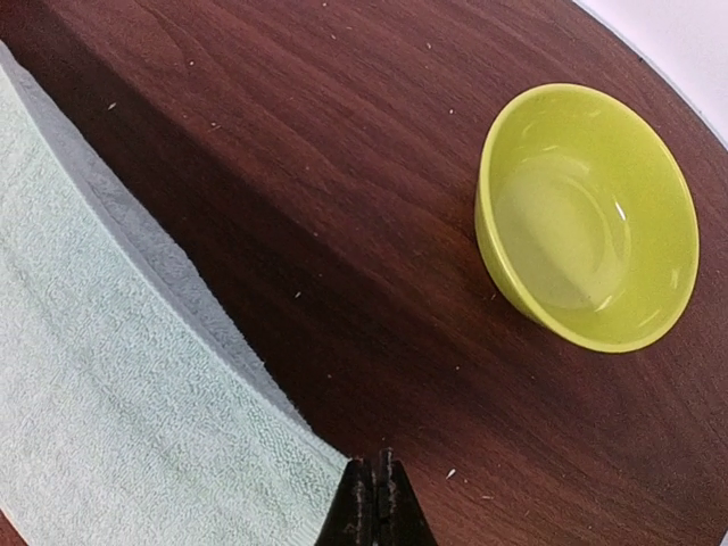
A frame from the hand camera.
Pixel <633, 228> and pixel <506, 511>: distance?
[a] 9.1 centimetres
[b] 3.2 centimetres
[c] 5.4 centimetres
[d] 15.3 centimetres
d
Can you tell how far pixel <307, 258> is from the camera?
[a] 10.1 centimetres
[b] 28.3 centimetres
[c] 16.9 centimetres
c
In the actual world, pixel <355, 321> is how far from pixel <604, 520>?
[a] 9.8 centimetres
[b] 18.1 centimetres
b
how far away is pixel <633, 228> from the camera in this shot
[a] 23.8 centimetres
[b] 16.1 centimetres
b
Could you estimate how far pixel <506, 511> is from the camera?
[a] 15.5 centimetres
[b] 32.1 centimetres
a
what is distance of pixel <316, 14> to the camera
[a] 13.4 centimetres
[b] 19.6 centimetres
b
Range to pixel <355, 321>?
[a] 16.6 centimetres
[b] 32.2 centimetres
a
What depth does the camera see pixel <681, 374> at?
[a] 37.5 centimetres
[b] 80.8 centimetres
[c] 8.1 centimetres
[d] 17.4 centimetres
d
